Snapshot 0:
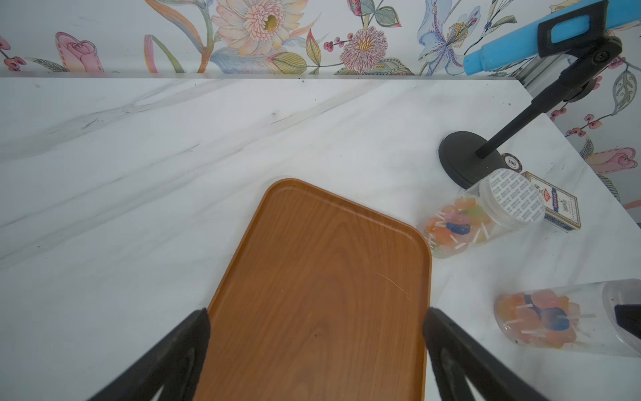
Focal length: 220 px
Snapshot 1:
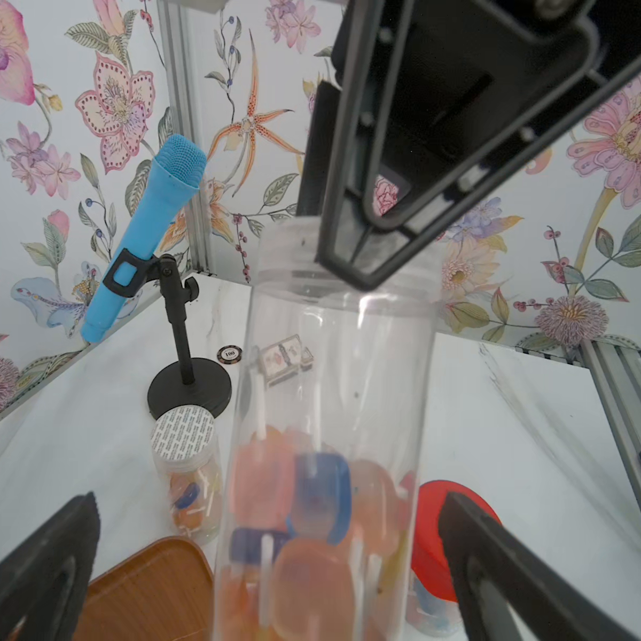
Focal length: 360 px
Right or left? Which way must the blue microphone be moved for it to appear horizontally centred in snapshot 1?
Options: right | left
right
